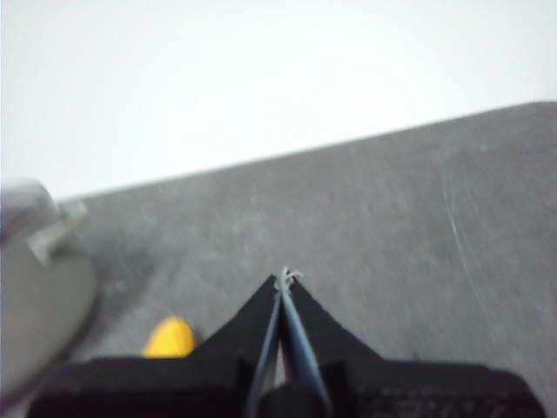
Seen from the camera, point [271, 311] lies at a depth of 0.101 m.
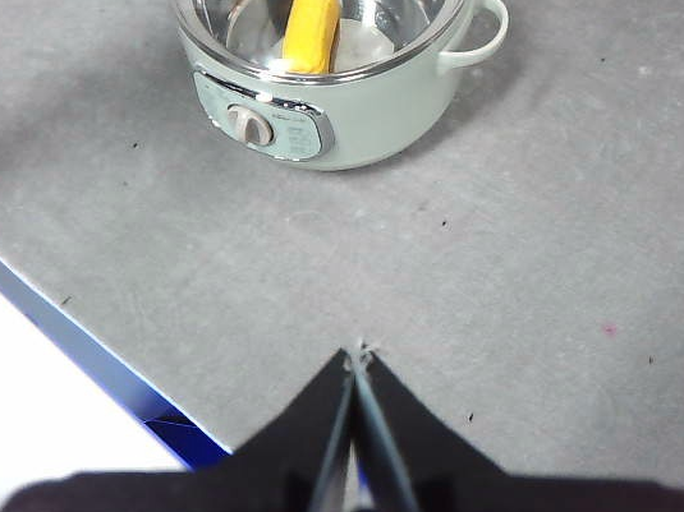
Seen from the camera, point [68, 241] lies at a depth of 0.519 m.
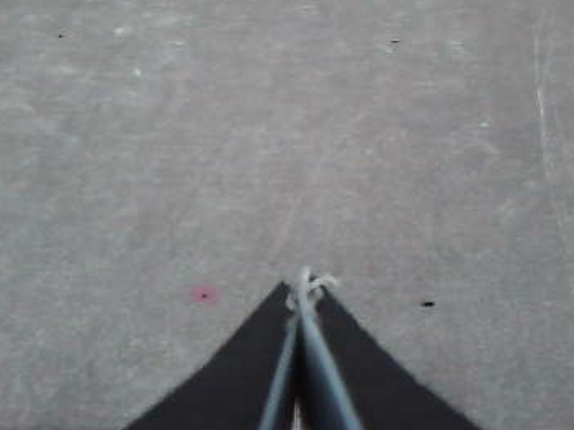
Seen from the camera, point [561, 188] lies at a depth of 0.354 m.
